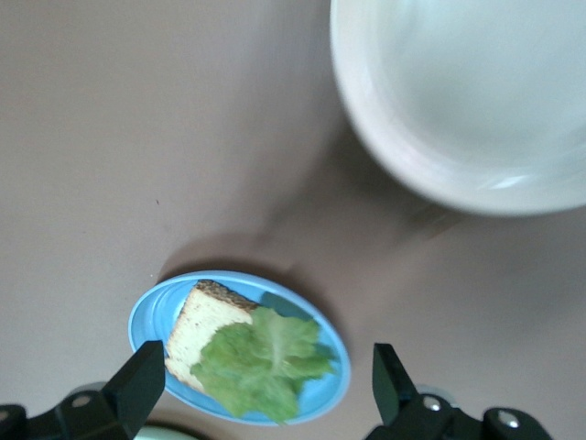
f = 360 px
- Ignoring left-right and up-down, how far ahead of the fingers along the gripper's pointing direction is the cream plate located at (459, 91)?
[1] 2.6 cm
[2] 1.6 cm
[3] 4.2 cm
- [3]
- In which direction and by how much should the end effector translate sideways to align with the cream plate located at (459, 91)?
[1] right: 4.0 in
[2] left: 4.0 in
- [1]
